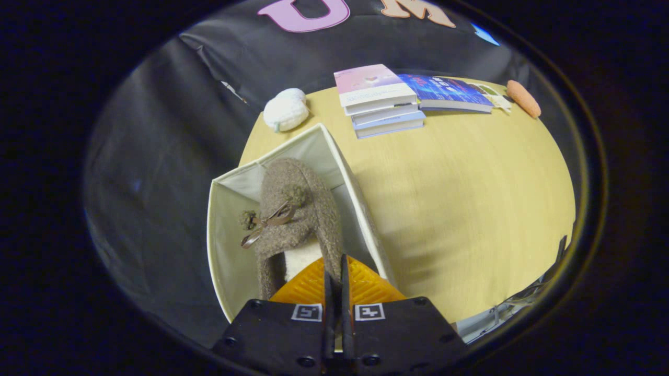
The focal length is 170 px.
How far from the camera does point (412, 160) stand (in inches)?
12.62

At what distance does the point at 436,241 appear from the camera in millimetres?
258

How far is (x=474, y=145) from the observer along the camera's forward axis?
28.6 cm

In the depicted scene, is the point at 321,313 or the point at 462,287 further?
the point at 462,287

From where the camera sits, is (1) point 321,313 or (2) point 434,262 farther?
(2) point 434,262

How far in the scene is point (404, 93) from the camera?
0.907ft

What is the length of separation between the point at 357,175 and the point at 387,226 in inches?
5.15

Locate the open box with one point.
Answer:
(224, 246)

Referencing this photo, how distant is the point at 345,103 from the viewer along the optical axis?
0.988ft

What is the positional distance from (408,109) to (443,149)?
0.123 m

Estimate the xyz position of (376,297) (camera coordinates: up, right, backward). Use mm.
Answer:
(-69, 21, -82)

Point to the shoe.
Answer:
(297, 220)

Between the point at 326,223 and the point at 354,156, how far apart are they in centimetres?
26.0

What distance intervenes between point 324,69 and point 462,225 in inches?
30.89

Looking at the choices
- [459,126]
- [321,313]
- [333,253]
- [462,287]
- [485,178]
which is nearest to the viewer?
[321,313]

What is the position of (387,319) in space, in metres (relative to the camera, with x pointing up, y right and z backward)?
(-0.065, 0.021, -0.056)

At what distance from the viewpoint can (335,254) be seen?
122mm

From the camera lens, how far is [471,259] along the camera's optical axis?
0.227m

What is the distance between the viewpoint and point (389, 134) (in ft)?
1.150

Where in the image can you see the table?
(470, 208)
